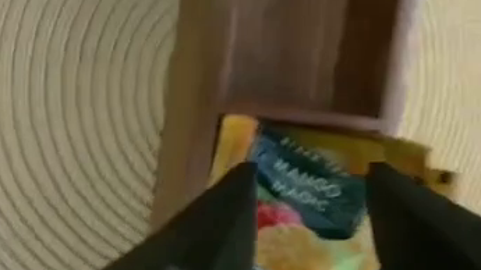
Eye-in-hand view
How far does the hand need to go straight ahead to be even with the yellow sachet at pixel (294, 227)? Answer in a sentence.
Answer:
To be level with the yellow sachet at pixel (294, 227), the gripper must still advance 2.8 cm.
